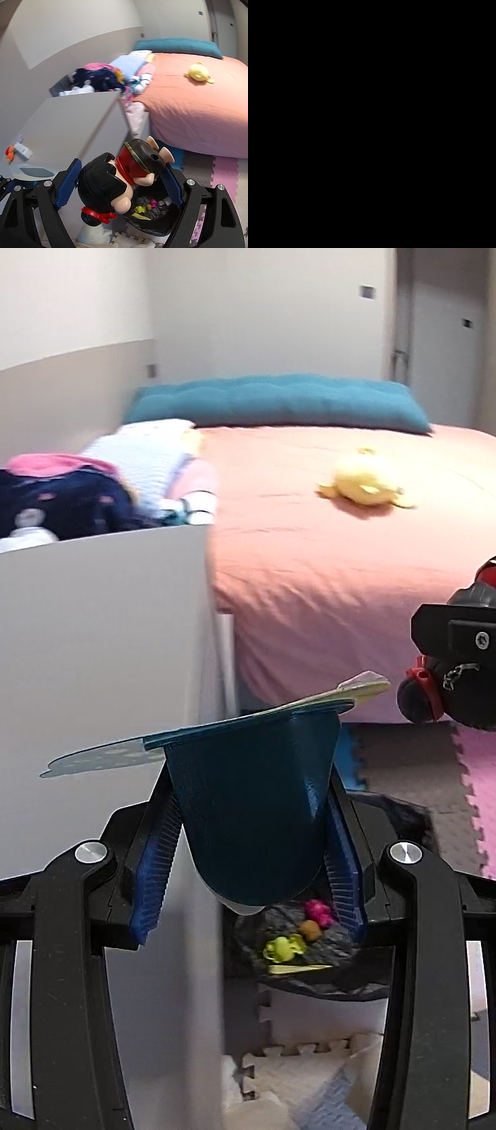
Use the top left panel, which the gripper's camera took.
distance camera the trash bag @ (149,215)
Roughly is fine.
62cm
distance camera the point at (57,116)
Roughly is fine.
39cm
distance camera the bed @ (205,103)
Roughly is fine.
62cm
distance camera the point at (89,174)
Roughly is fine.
8cm
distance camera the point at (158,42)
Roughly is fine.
142cm
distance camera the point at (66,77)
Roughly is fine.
68cm
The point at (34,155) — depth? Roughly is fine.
28cm
